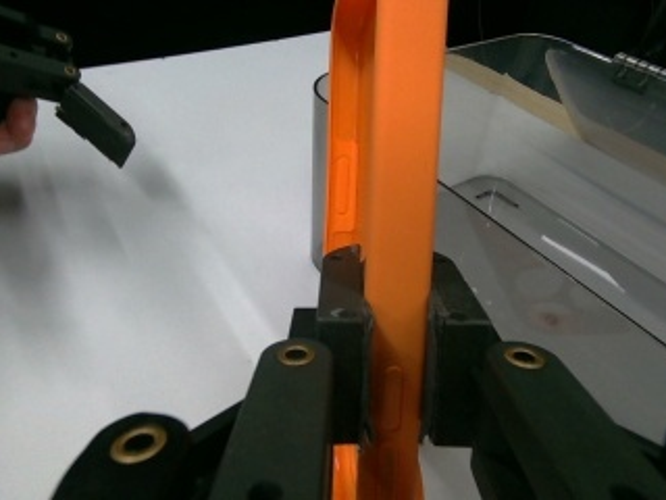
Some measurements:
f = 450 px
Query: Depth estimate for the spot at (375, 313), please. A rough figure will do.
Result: Depth: 8 centimetres.
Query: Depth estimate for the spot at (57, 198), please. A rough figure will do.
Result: Depth: 28 centimetres.
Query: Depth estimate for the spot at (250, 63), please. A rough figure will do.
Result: Depth: 45 centimetres.
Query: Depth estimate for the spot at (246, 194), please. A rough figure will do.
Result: Depth: 29 centimetres.
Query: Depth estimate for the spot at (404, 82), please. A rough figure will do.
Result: Depth: 7 centimetres.
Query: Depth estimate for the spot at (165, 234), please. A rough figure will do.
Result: Depth: 26 centimetres.
